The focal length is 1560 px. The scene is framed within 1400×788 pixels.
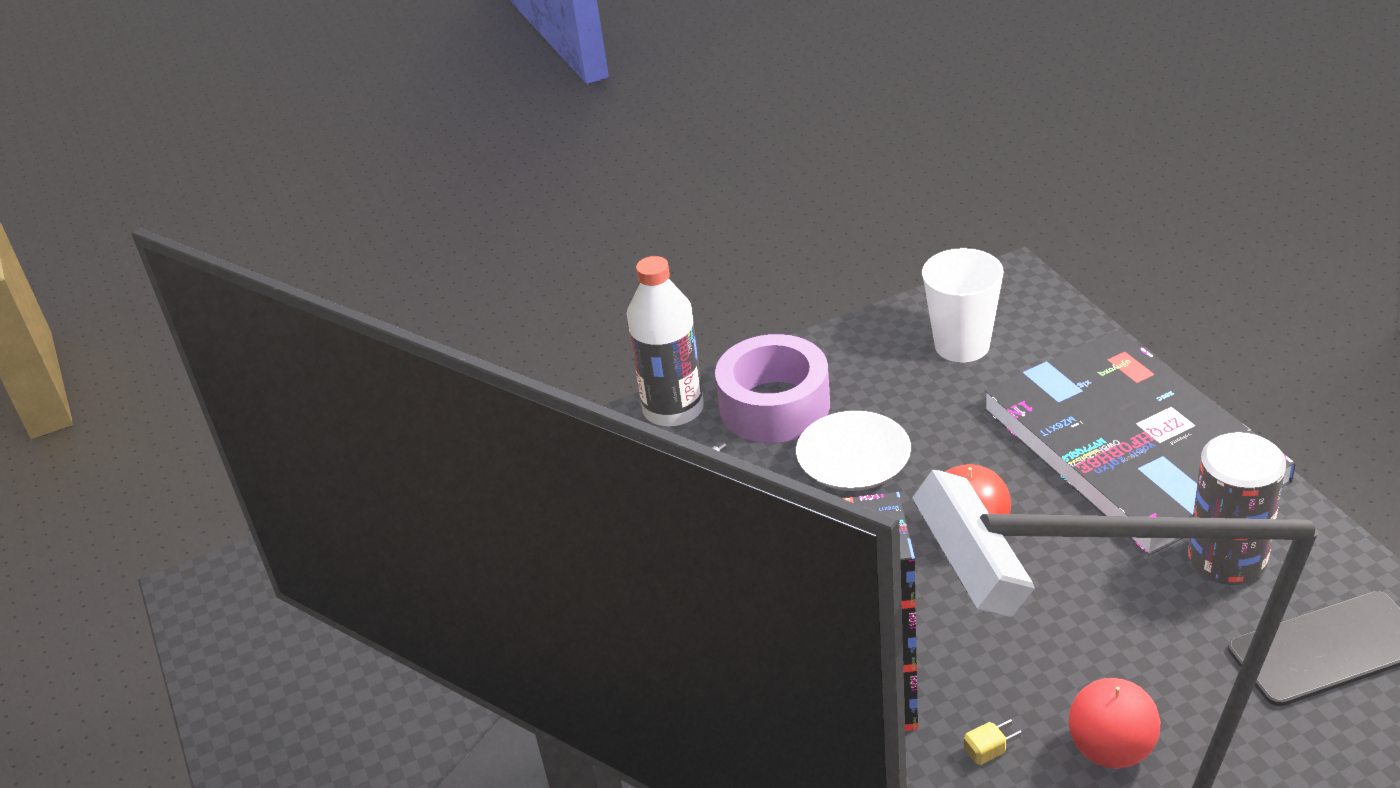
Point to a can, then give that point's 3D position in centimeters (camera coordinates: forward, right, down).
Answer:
(1239, 492), at (126.3, 43.5, 7.9)

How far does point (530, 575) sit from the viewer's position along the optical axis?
1023 mm

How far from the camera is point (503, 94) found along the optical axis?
3.73 meters

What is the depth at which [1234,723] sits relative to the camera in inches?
40.41

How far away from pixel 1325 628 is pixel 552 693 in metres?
0.64

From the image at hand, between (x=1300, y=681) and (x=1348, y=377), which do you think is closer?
(x=1300, y=681)

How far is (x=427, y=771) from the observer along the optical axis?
127.0cm

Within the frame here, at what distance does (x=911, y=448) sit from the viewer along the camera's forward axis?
1507mm

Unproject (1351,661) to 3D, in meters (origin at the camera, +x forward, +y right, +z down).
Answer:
(1.251, 0.521, 0.214)

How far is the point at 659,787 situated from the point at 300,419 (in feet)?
1.18

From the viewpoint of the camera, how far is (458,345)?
2985 millimetres

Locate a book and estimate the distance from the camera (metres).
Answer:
[1116, 428], 1.464 metres

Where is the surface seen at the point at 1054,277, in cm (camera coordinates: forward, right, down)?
(169.3, 38.4, -12.6)

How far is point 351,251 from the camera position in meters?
3.27

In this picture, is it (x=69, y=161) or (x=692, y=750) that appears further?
(x=69, y=161)

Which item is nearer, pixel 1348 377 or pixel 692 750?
pixel 692 750

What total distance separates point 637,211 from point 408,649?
215.7 cm

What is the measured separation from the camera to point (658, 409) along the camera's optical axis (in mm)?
1557

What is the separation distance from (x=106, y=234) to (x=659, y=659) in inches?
110.14
